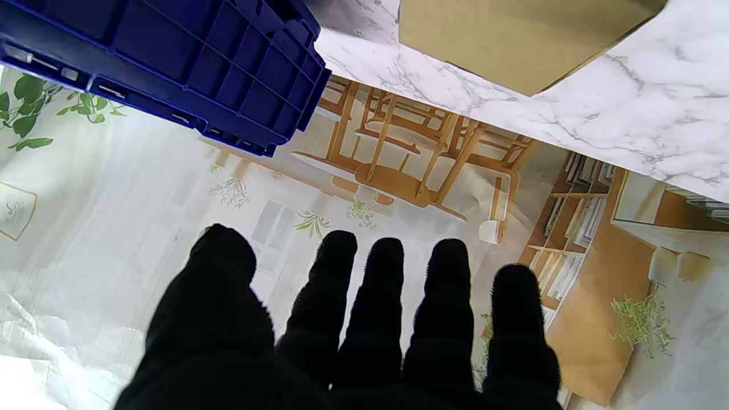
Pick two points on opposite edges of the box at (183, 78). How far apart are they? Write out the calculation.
Actual span ≈ 21.8 cm
Edges: (44, 78), (328, 78)
Span in pixels = 328 − 44 = 284 px
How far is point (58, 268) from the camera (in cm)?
72.5
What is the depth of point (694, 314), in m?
0.612
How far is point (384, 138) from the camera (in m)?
0.708
